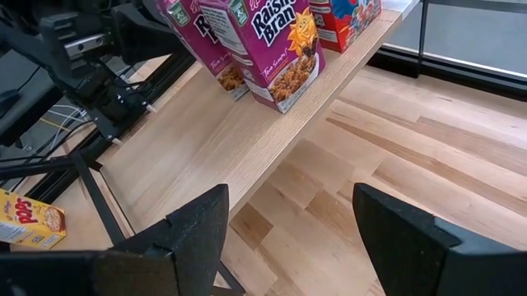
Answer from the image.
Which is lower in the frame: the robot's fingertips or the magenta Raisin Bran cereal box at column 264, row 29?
The robot's fingertips
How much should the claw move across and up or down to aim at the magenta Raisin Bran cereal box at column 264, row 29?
0.014 m left, 0.070 m up
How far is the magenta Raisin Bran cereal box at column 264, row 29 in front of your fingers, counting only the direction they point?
Approximately 0.132 m
